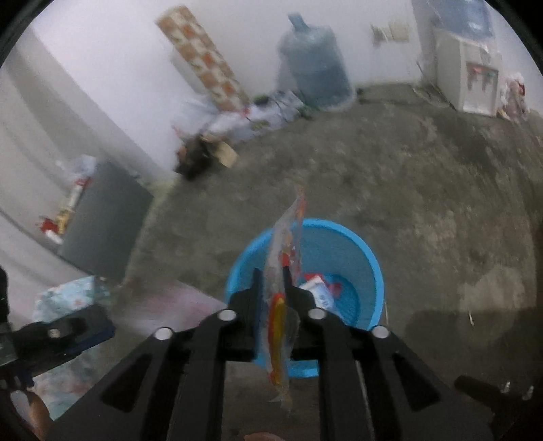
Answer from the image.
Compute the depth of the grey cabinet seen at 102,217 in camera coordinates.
approximately 80.1cm
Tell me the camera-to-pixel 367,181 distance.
approximately 57.8cm
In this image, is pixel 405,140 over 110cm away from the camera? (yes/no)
no
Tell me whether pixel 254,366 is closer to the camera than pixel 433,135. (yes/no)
yes
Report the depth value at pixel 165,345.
approximately 5.9cm
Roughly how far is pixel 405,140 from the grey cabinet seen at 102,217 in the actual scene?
approximately 135.5cm
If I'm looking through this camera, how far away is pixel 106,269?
approximately 80.7cm
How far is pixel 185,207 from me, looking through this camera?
approximately 91.3cm
